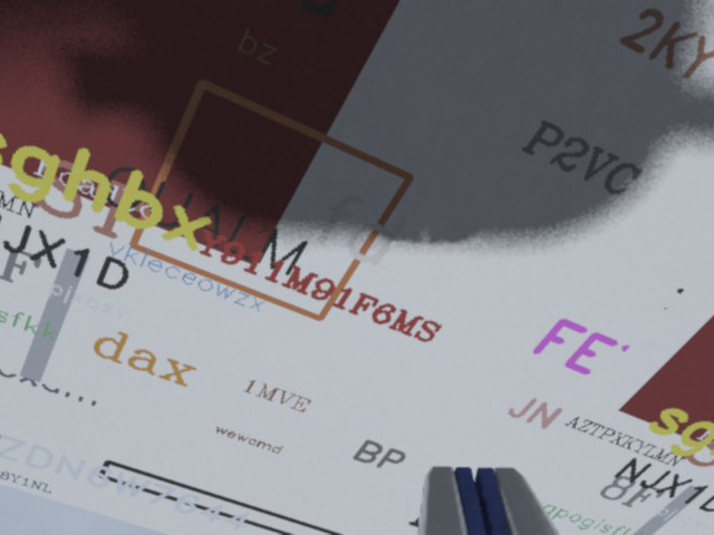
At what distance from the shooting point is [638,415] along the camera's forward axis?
0.592 ft

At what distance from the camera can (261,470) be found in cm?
18.8

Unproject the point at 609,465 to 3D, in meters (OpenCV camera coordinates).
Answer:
(0.059, 0.047, 0.190)

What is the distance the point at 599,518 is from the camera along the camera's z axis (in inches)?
7.93

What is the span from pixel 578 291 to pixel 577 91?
4.3 centimetres

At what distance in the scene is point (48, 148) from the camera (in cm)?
13.8

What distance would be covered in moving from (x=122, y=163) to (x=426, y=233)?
0.058m

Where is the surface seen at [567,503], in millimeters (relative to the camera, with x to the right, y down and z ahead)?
(52, 58, 198)

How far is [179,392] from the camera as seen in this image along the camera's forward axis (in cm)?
17.3

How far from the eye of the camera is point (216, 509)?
0.196 metres

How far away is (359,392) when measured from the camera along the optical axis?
174 mm

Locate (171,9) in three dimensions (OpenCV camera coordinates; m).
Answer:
(-0.030, -0.041, 0.124)

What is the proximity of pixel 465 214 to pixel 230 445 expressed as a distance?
0.079 metres

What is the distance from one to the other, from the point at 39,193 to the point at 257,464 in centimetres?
8.2

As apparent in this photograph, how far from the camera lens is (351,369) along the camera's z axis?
0.558ft

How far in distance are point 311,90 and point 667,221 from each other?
7.1 cm

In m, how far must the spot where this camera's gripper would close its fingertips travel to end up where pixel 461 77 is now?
0.064

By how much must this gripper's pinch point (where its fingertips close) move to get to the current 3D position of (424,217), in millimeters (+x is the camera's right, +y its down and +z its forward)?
(-4, -40, 32)

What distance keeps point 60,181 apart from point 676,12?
10.8 cm

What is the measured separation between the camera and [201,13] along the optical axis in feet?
0.410
